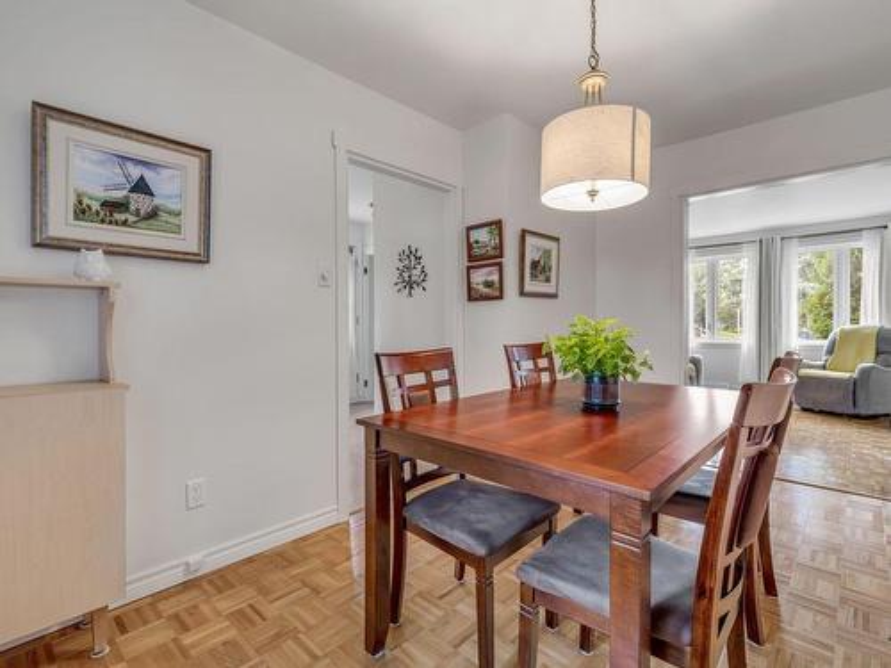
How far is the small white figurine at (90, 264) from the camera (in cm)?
148.6
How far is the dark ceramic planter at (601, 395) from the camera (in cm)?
153.3
